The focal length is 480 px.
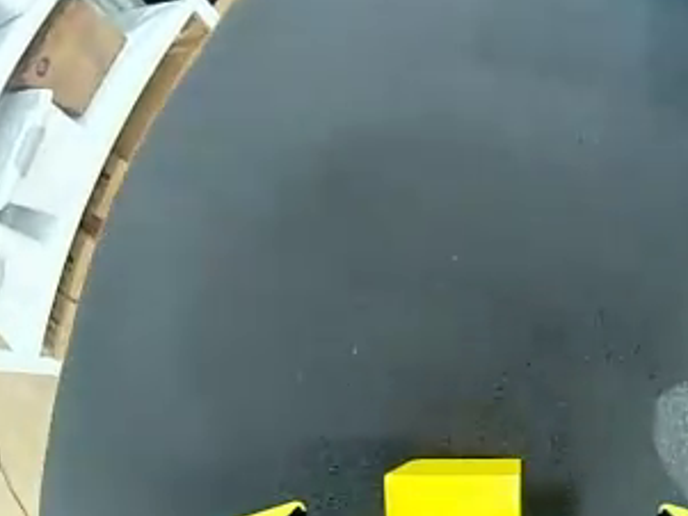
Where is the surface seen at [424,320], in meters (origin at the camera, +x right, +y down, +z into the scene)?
(0.023, 0.018, 0.135)

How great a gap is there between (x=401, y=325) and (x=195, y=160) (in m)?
0.111

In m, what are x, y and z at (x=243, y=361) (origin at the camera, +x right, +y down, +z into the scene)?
(-0.034, 0.033, 0.154)

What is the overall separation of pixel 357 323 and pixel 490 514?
0.070m

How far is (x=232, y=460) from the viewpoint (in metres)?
0.147

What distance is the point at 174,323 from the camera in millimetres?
170

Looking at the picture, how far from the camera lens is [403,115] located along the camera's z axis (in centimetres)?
15.8

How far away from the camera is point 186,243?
0.583 ft

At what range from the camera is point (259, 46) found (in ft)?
0.644

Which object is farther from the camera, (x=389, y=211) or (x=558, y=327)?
(x=389, y=211)

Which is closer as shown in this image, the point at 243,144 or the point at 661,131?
the point at 661,131

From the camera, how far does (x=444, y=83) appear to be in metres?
0.156

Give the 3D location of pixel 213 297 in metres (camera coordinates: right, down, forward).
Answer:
(-0.046, 0.013, 0.166)

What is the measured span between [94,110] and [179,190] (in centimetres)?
130.6

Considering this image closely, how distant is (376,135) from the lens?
0.523ft

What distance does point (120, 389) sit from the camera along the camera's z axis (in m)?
0.174

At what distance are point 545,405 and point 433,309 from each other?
0.042 m

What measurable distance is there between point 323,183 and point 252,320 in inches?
1.98

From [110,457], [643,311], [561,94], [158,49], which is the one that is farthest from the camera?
[158,49]

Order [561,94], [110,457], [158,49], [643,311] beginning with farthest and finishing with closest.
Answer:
1. [158,49]
2. [110,457]
3. [561,94]
4. [643,311]

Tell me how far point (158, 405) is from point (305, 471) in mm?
65

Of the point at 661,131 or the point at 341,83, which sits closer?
the point at 661,131

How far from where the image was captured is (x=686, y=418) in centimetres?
9.9
